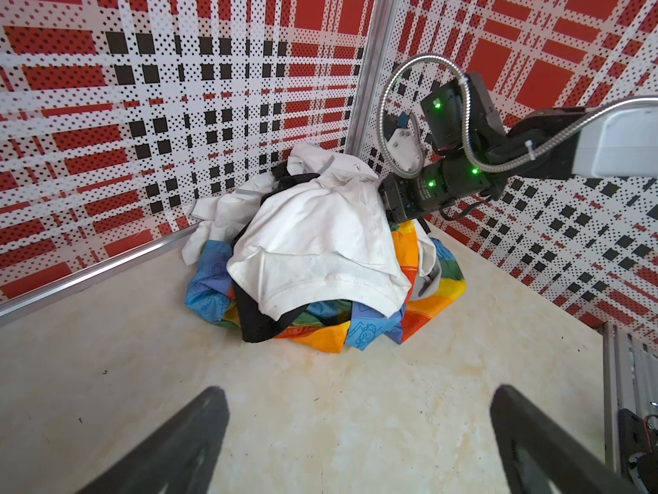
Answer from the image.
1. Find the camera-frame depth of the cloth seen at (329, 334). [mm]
Maybe 372 mm.
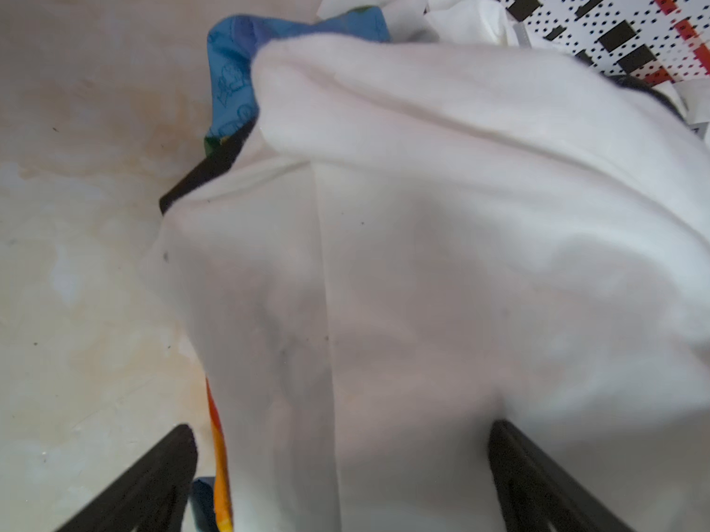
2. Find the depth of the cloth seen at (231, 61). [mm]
Maybe 164 mm.
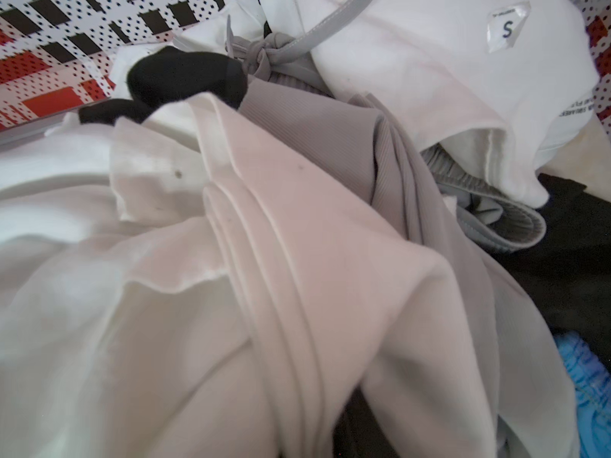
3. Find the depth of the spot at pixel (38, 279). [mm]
Maybe 73 mm.
